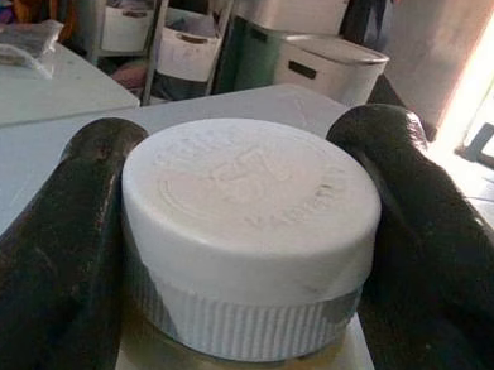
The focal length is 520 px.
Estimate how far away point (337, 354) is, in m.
0.073
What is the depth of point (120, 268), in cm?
6.9
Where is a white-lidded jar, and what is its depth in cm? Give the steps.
Location: (250, 224)
Edges: (127, 267), (367, 276)
Size in pixels = sqrt((367 - 127)^2 + (276 - 267)^2) = 240 px
Physical size: about 3.2 cm
Distance from the camera = focal length * physical size / size in pixels = 520 * 3.2 / 240 = 6.9 cm
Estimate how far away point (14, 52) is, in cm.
120.7
